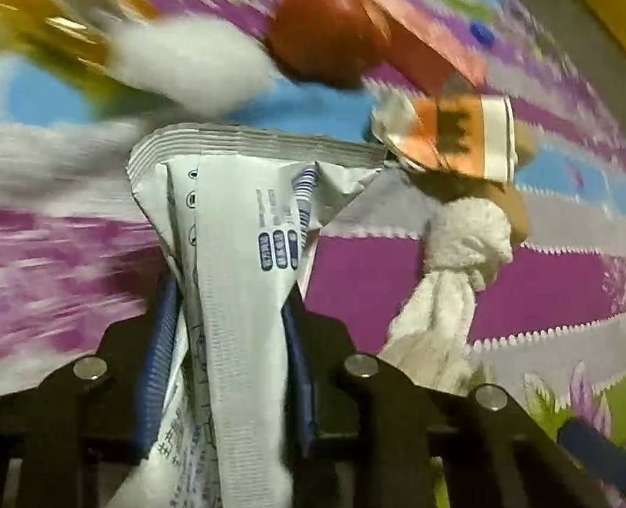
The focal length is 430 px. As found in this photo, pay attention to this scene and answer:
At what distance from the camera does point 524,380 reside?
20.3 centimetres

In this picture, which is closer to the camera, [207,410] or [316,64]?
[207,410]

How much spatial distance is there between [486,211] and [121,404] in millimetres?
178

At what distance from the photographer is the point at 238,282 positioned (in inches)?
3.76

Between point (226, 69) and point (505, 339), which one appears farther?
point (505, 339)

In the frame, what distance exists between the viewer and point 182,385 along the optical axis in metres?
0.09

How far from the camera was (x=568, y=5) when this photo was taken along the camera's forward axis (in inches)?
37.30

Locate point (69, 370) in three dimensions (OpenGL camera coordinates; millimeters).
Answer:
(-44, -24, -70)

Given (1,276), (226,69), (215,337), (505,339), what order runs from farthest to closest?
1. (505,339)
2. (226,69)
3. (1,276)
4. (215,337)

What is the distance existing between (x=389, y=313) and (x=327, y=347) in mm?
96

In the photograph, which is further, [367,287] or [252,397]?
[367,287]

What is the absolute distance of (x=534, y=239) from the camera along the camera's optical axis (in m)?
0.27

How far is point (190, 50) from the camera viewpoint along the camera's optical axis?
6.33 inches

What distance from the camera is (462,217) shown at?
0.20 m

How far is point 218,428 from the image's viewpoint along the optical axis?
83 mm

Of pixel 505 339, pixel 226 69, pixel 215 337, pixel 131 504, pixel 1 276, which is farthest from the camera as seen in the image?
pixel 505 339

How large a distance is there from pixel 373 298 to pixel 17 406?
143 mm

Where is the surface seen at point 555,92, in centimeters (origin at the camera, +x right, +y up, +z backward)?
(33.4, 19.2, -48.2)

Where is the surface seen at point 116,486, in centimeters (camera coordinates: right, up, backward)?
(-3.4, -4.6, -6.8)

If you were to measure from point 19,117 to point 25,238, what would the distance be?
0.06 m

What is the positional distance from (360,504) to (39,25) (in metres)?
0.21

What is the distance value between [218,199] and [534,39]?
0.69 m

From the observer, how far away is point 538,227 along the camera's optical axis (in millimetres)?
282
